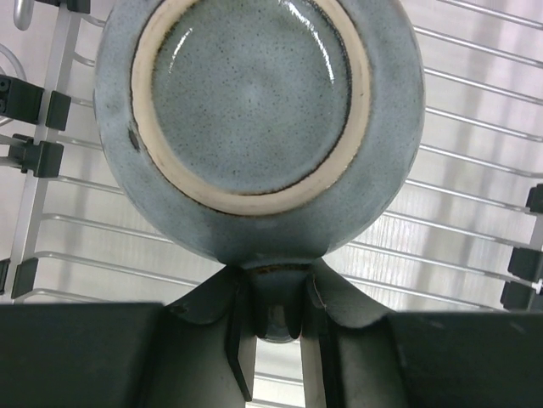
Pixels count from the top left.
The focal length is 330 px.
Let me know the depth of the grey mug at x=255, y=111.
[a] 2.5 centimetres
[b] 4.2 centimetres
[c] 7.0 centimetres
c
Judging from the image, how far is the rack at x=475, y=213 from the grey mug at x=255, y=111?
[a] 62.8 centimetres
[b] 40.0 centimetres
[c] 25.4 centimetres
c
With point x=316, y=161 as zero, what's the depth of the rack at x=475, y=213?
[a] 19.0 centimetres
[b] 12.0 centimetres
a
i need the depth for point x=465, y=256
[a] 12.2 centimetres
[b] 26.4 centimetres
b
